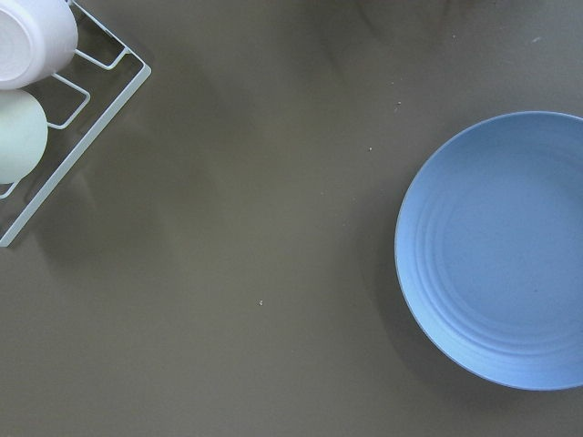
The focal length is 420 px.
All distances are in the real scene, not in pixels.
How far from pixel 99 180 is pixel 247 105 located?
0.16m

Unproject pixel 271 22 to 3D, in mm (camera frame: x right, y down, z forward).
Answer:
(-19, -187, 398)

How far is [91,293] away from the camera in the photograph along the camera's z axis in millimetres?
403

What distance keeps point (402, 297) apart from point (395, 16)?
25.5cm

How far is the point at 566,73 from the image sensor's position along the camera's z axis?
372 millimetres

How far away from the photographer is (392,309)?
377 millimetres

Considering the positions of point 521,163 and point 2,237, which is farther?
point 2,237

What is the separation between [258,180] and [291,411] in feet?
0.69

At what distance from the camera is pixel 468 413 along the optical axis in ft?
1.20

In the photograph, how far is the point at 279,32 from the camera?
39.7 cm

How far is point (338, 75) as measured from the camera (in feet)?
1.28

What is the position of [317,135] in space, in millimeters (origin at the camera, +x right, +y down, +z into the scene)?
(23, -79, 390)

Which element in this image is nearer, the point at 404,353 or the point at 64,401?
the point at 404,353

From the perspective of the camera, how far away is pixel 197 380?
0.39 meters

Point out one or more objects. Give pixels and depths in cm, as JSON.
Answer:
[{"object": "light-blue plate", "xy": [502, 246], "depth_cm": 36.7}]

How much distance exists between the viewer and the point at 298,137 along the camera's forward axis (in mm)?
391

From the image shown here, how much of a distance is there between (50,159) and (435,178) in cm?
36.2
